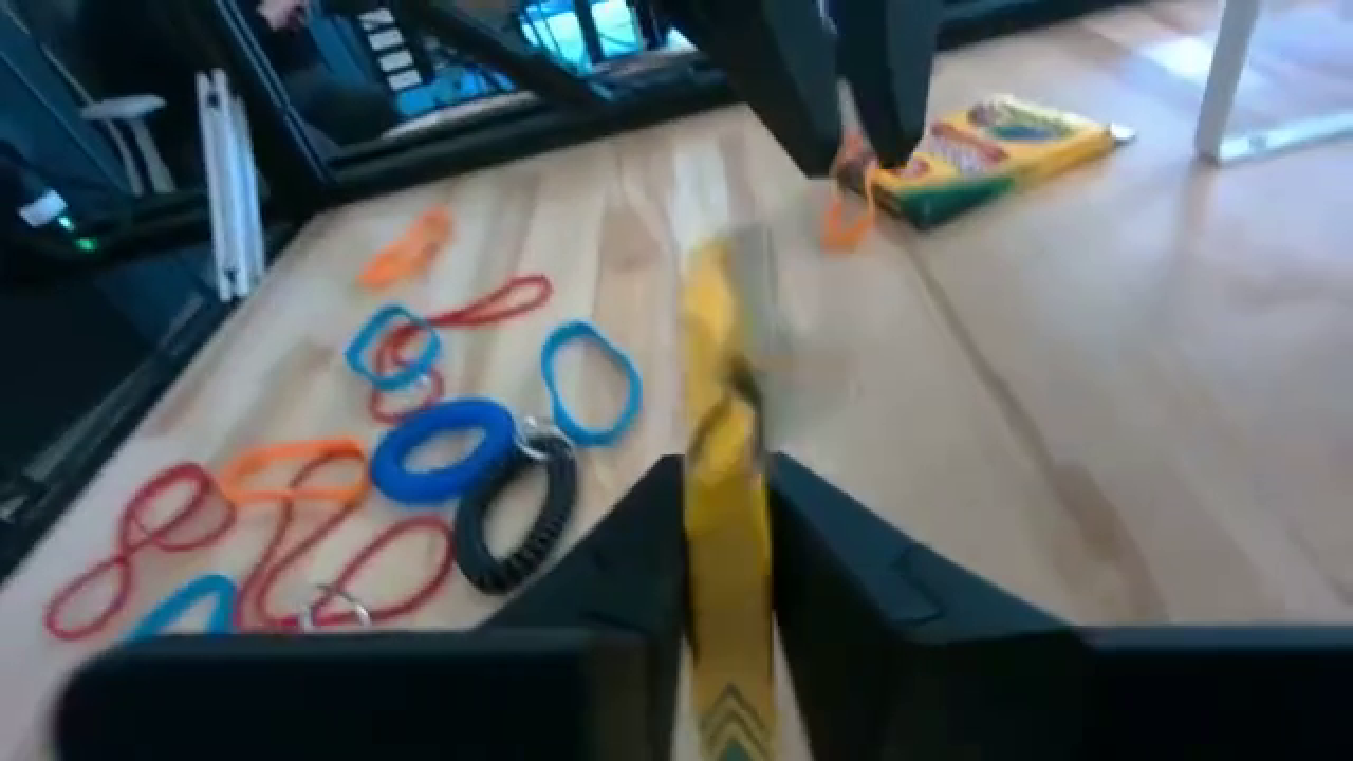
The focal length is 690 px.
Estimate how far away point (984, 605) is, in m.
0.062
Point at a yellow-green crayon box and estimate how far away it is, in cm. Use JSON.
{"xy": [998, 146], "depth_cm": 31.2}
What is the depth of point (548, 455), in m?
0.238
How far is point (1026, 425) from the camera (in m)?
0.204
